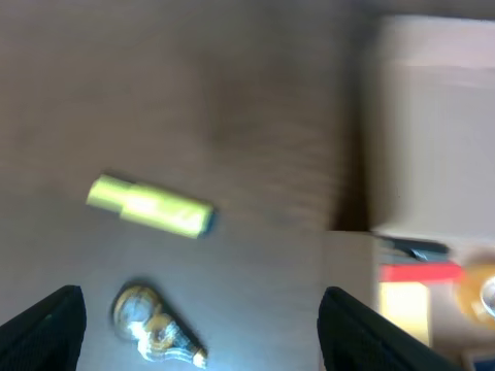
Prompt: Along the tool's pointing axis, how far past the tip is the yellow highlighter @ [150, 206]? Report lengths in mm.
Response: 203 millimetres

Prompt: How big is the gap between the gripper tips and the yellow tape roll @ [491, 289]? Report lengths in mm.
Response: 337 millimetres

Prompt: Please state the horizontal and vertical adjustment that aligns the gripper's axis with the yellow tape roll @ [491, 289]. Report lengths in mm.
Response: right: 263 millimetres, then down: 142 millimetres

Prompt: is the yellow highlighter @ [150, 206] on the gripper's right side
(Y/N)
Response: N

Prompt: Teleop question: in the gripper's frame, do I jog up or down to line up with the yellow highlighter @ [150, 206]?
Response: down

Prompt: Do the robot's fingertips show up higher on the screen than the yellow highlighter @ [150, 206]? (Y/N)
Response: N

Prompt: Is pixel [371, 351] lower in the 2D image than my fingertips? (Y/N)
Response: Y

